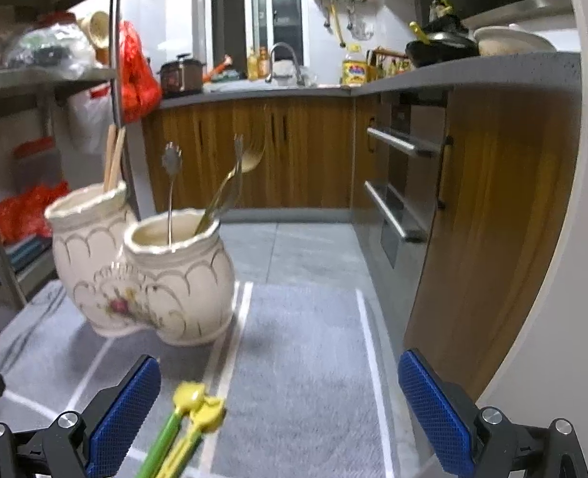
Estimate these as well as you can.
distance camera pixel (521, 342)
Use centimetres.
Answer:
16.9 cm.
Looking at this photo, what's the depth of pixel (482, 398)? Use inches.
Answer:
8.2 in.
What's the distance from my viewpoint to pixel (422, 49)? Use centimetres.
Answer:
83.1 cm.
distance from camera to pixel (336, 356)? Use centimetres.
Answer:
22.8 cm.
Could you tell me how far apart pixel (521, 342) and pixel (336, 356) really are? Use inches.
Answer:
6.1 in.
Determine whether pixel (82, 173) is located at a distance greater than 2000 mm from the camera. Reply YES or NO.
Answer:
NO.
